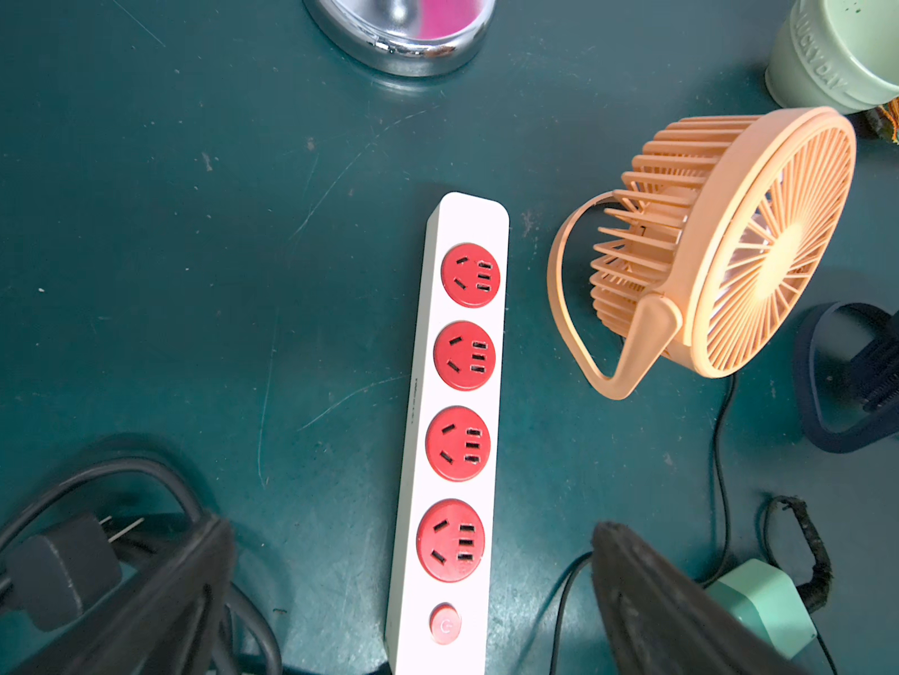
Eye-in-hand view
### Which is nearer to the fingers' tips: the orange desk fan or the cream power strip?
It would be the cream power strip.

